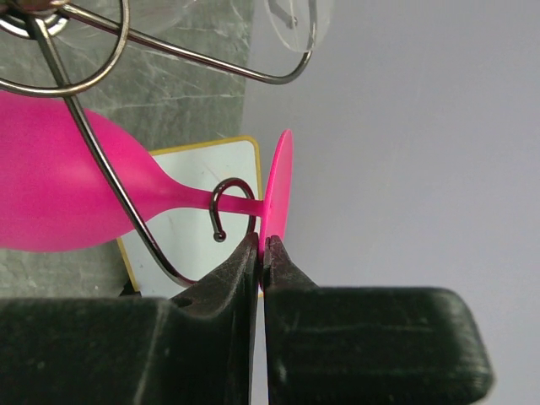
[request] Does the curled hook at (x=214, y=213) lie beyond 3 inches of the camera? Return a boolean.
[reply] true
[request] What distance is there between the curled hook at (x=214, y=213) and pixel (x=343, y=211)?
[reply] around 15.9 inches
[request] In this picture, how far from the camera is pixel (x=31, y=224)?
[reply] around 5.6 inches
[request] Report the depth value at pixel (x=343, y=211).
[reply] around 20.9 inches
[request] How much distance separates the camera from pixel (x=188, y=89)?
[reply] around 20.3 inches
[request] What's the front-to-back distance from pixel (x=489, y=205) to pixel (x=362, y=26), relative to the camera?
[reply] around 2.8 inches
